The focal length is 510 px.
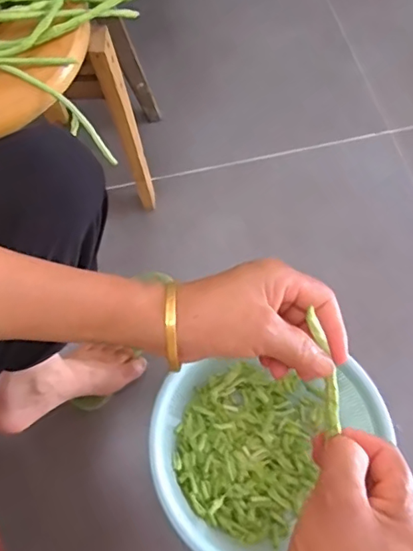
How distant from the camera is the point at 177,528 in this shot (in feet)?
2.267

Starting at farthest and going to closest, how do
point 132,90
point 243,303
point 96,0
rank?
1. point 132,90
2. point 96,0
3. point 243,303

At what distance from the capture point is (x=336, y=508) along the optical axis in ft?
1.019

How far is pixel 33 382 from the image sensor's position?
2.127 ft

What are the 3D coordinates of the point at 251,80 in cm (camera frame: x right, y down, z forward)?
(9.9, -44.2, 112.8)

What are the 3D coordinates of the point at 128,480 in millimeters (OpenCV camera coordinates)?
(-122, 311, 821)

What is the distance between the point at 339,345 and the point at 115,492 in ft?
1.963

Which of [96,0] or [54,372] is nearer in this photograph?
[96,0]

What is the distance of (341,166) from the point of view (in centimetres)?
92.1

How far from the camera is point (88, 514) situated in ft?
2.680

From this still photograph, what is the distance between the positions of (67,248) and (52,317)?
0.284 ft

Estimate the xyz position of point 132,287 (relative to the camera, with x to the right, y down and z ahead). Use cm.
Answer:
(-4.7, 0.6, 32.2)

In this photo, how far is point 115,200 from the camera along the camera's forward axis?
3.032ft

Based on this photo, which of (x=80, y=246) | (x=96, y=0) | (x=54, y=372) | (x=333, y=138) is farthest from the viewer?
(x=333, y=138)

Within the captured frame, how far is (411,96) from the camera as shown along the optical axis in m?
0.999

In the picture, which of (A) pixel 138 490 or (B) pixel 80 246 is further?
(A) pixel 138 490

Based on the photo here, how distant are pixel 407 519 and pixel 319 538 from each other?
5.1cm

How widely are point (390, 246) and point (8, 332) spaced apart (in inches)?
29.28

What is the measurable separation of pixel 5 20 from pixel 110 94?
15.1 centimetres

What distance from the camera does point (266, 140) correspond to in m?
1.056

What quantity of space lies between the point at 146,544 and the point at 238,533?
0.137 metres

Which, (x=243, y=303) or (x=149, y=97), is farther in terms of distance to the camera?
(x=149, y=97)

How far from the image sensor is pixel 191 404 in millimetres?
794
